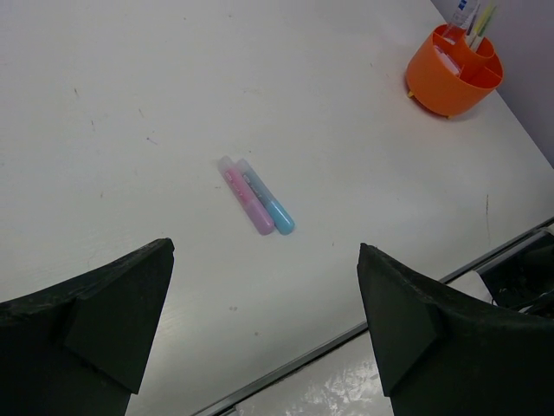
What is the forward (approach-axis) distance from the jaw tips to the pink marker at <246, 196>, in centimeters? The pink marker at <246, 196> is 21.7 cm ahead.
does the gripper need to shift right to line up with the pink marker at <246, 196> no
